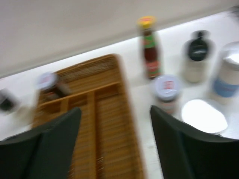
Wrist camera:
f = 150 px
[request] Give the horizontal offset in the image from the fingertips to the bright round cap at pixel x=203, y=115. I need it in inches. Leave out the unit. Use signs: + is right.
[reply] 8.4
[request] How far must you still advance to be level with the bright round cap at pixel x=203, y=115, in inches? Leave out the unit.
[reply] 4.0
